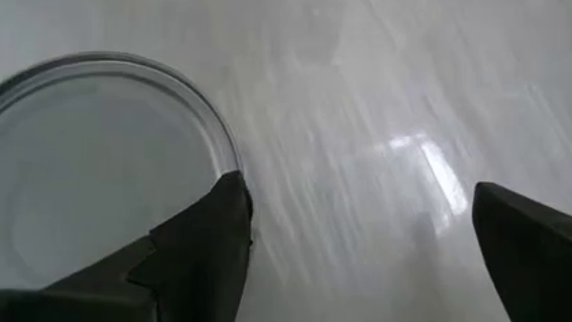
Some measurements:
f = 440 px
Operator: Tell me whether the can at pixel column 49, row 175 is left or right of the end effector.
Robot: left
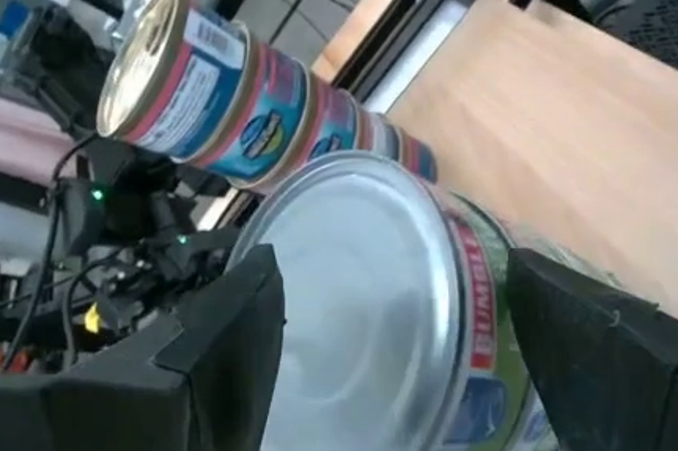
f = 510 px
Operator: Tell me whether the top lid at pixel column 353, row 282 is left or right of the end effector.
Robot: left
